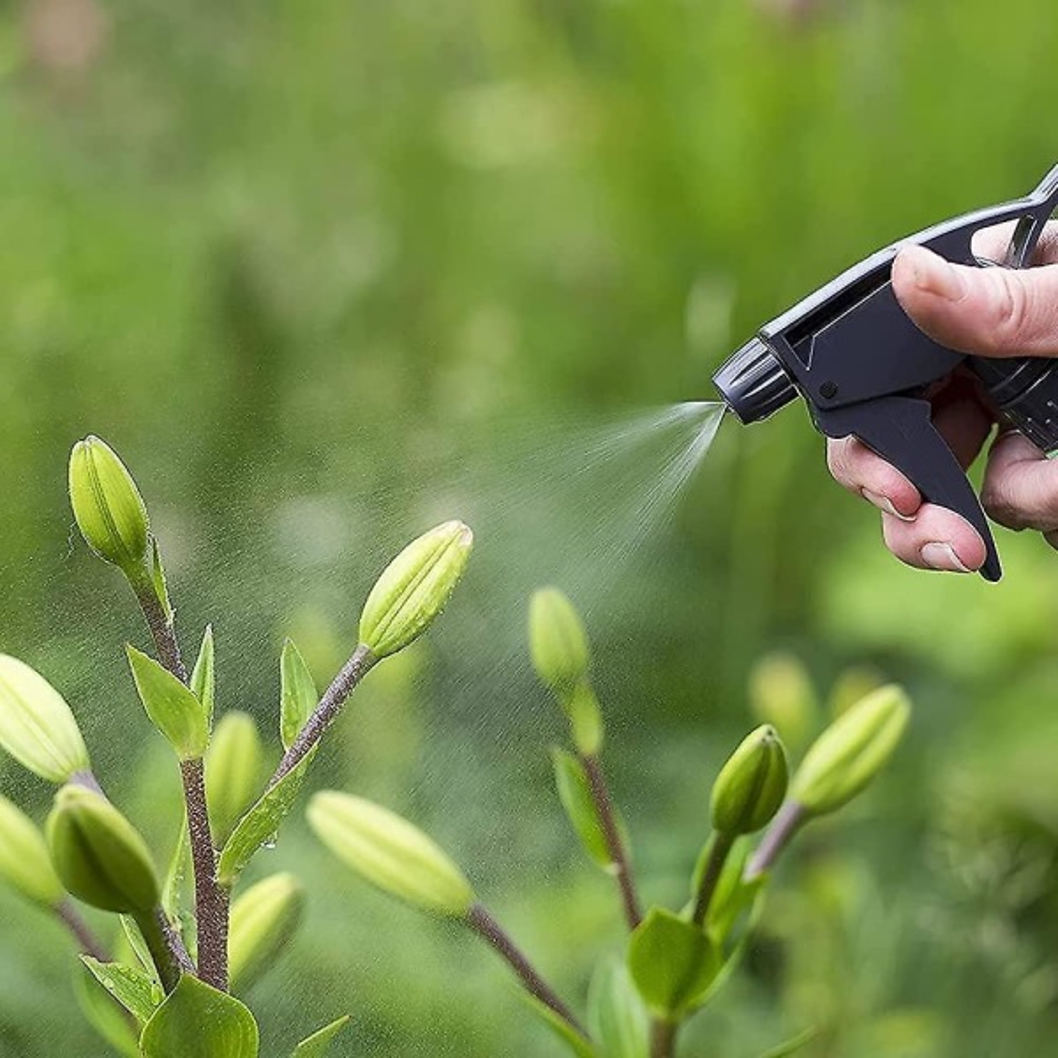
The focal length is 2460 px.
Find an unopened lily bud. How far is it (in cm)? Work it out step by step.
Pixel: (390, 854)
Edges: (312, 801), (469, 907)
Size in the image = √((469 − 312)² + (907 − 801)²) = 189 px
Real size ≈ 4.4 cm
Distance from the camera = focal length × real size ÷ size in the image = 2460 × 4.4 ÷ 189 = 57.3 cm
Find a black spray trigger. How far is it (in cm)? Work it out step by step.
Pixel: (914, 457)
Edges: (850, 404), (1002, 570)
Size in the image = √((1002 − 850)² + (570 − 404)²) = 225 px
Real size ≈ 5.9 cm
Distance from the camera = focal length × real size ÷ size in the image = 2460 × 5.9 ÷ 225 = 64.5 cm
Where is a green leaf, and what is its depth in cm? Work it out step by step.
Pixel: (261, 822)
Edges: (219, 880), (314, 748)
Size in the image = √((314 − 219)² + (880 − 748)²) = 163 px
Real size ≈ 3.4 cm
Distance from the camera = focal length × real size ÷ size in the image = 2460 × 3.4 ÷ 163 = 51.3 cm
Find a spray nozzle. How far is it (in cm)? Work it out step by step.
Pixel: (755, 383)
Edges: (741, 348), (766, 417)
Size in the image = √((766 − 741)² + (417 − 348)²) = 73 px
Real size ≈ 1.9 cm
Distance from the camera = focal length × real size ÷ size in the image = 2460 × 1.9 ÷ 73 = 64.0 cm
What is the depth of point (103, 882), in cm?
47.9
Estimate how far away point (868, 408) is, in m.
0.639
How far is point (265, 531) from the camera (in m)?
0.623
